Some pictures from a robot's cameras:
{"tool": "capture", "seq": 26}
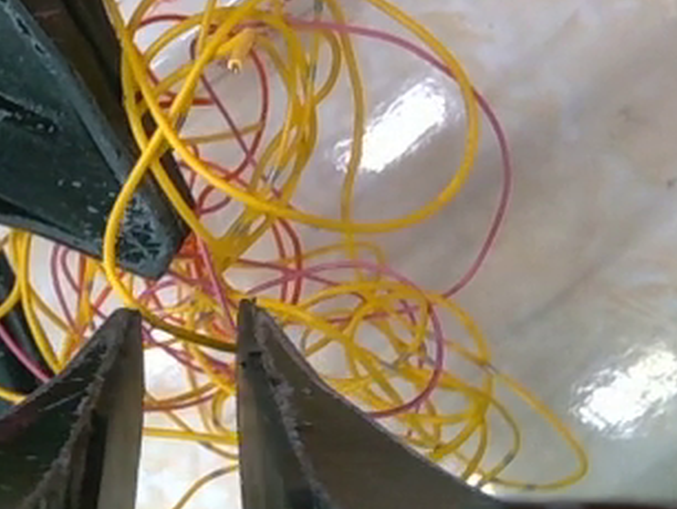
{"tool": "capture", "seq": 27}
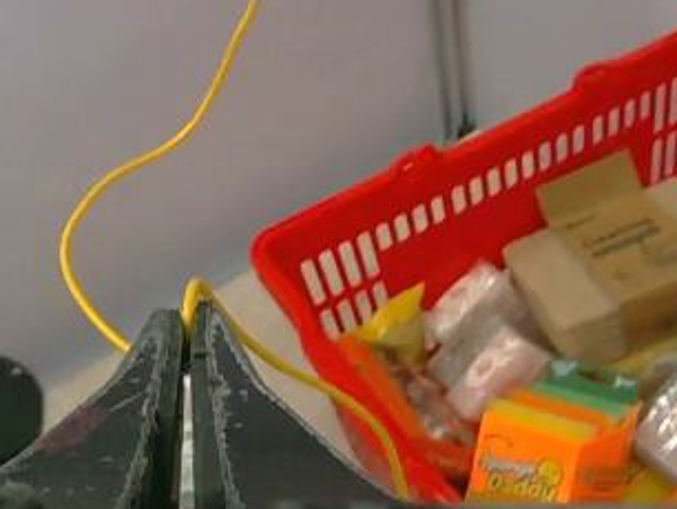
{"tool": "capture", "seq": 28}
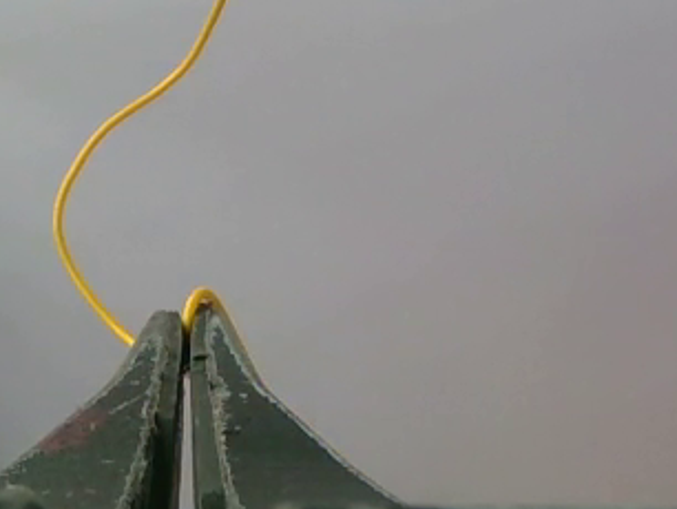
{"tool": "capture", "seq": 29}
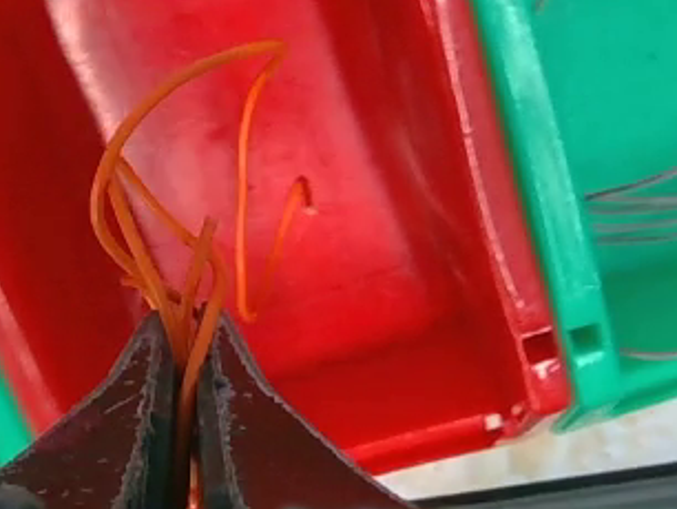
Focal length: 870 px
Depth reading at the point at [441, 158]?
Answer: 8.3 inches
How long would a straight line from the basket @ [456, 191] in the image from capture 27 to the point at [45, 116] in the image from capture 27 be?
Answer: 14.6 inches
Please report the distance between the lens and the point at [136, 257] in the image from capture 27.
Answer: 35.3 inches
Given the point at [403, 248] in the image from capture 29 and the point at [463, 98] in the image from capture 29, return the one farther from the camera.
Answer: the point at [403, 248] in the image from capture 29
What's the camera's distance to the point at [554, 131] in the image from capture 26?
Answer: 10.2 inches
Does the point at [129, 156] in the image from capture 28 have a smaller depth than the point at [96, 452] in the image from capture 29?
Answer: no
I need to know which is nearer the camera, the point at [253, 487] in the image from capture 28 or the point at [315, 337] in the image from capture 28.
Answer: the point at [253, 487] in the image from capture 28
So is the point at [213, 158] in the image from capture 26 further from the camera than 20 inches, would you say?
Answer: no
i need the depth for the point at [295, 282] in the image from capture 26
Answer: 10.7 inches
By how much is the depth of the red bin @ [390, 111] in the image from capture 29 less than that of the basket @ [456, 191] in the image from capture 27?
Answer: 16.1 inches
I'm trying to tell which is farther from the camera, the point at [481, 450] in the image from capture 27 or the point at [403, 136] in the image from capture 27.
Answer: the point at [403, 136] in the image from capture 27
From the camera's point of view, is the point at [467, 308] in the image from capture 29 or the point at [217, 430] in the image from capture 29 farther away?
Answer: the point at [467, 308] in the image from capture 29
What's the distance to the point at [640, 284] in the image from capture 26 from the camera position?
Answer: 9.6 inches
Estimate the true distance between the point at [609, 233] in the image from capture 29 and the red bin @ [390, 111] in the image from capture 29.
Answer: 3.0 inches
